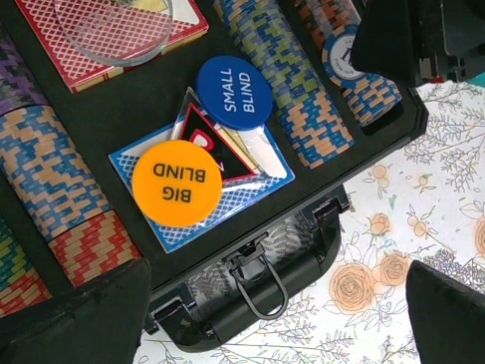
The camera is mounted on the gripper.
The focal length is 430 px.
the blue disc at x=233, y=88 left-right relation to gripper ... Left.
the blue disc at x=233, y=88 depth from viewpoint ... 25.4 cm.
